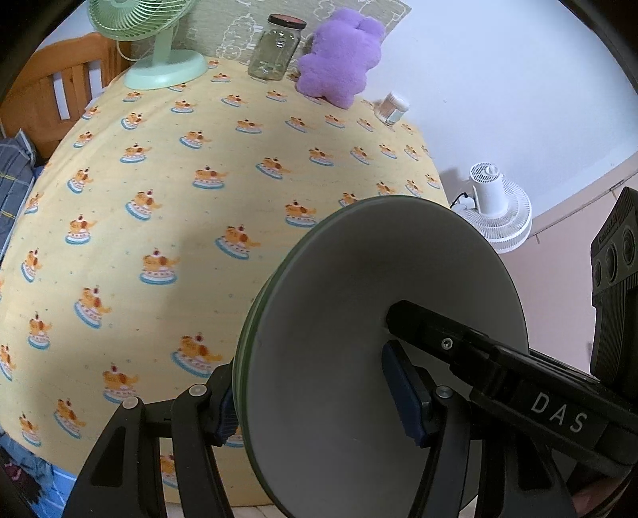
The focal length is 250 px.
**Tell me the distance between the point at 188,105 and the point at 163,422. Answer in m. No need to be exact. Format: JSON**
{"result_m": 0.40}

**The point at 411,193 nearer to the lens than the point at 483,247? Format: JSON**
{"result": false}

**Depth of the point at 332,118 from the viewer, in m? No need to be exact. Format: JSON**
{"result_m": 0.38}

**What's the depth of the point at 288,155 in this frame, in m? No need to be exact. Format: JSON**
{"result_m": 0.30}

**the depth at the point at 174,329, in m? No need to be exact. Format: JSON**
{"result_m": 0.18}

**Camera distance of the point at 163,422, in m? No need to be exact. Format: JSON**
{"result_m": 0.06}

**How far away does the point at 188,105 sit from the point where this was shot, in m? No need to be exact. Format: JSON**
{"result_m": 0.26}

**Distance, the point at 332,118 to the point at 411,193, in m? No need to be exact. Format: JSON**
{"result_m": 0.20}

